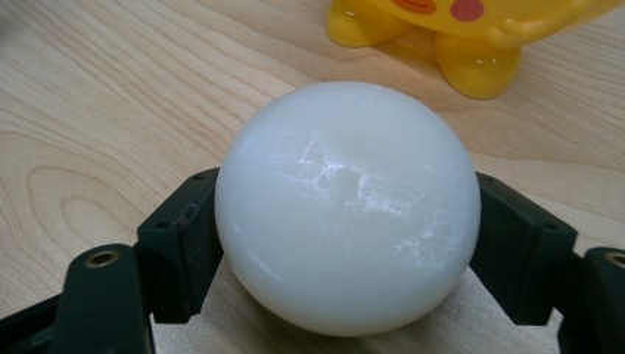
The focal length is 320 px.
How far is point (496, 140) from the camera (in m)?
0.125
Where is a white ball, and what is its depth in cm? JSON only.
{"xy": [348, 192], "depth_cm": 6.9}
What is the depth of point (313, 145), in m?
0.074
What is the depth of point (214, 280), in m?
0.101
